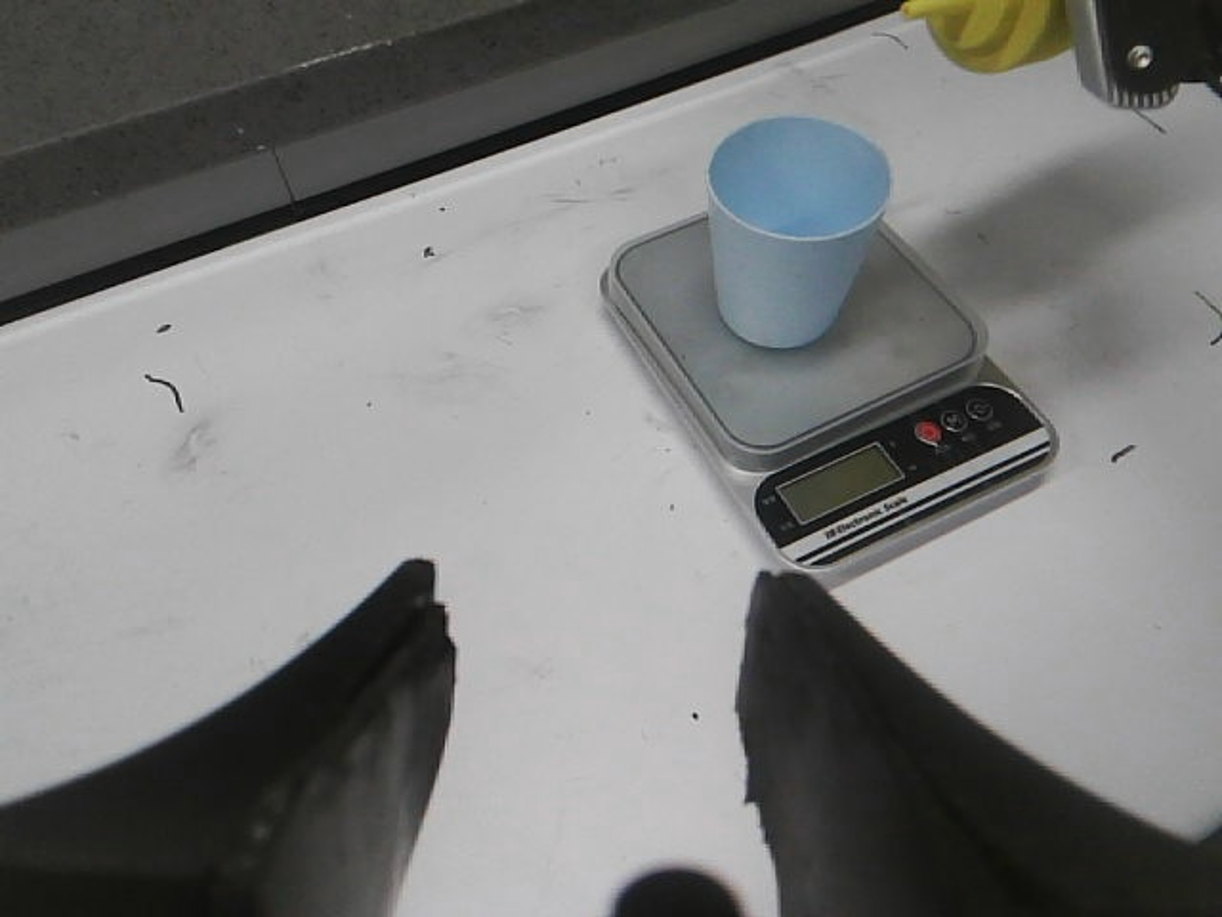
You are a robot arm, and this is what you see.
Ignore everything else; how wide is the cup?
6.5 cm
How much does the cup measure along its longest side?
9.9 cm
From this vantage point, how far off is the cup?
42.4 cm
